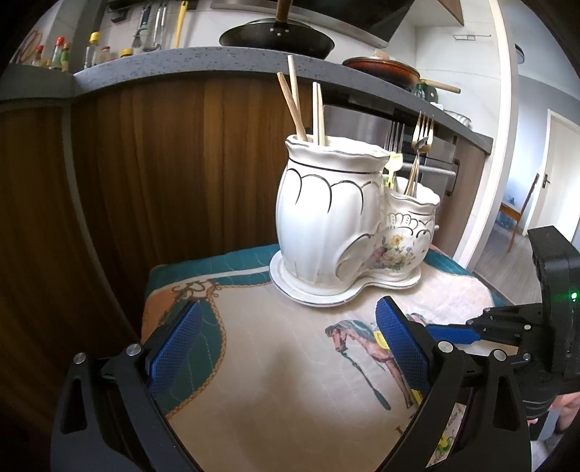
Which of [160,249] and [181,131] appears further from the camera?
[160,249]

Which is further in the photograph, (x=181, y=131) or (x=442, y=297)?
(x=181, y=131)

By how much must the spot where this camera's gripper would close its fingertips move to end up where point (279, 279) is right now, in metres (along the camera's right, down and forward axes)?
(-0.010, 0.004, 0.088)

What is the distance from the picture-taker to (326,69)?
1.013 feet

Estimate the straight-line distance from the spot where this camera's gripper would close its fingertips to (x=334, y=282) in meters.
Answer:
0.08

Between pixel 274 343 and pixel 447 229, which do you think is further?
pixel 447 229

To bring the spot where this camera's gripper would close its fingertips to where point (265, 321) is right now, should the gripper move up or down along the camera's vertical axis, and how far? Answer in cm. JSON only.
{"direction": "down", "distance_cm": 4.1}

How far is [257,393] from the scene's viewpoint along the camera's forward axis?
135mm

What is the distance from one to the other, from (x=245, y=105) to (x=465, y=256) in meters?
1.31

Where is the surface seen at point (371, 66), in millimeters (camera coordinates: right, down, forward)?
(290, -619, 583)

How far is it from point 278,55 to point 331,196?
0.29 metres

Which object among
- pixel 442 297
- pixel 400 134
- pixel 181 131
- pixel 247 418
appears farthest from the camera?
pixel 400 134

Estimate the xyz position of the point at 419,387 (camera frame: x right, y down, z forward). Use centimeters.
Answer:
(4.9, 5.6, 6.0)

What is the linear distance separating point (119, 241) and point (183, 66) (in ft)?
1.08

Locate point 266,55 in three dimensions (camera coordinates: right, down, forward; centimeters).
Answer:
(-3.7, -29.0, 26.3)

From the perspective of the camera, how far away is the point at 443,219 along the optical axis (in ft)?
2.61

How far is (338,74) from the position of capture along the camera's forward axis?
321mm

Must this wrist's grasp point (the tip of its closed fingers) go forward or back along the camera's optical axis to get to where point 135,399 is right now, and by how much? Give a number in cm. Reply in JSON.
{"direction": "back", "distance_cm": 9.0}

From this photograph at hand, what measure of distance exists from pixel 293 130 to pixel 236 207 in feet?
0.59

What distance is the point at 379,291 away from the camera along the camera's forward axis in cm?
24.1

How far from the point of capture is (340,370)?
157 mm

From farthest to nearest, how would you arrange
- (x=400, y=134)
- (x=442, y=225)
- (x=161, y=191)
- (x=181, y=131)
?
1. (x=442, y=225)
2. (x=400, y=134)
3. (x=161, y=191)
4. (x=181, y=131)

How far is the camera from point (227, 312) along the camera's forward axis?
7.76 inches

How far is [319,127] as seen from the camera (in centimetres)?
19.1

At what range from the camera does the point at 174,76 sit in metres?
0.24

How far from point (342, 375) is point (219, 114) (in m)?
0.39

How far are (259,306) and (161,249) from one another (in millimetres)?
286
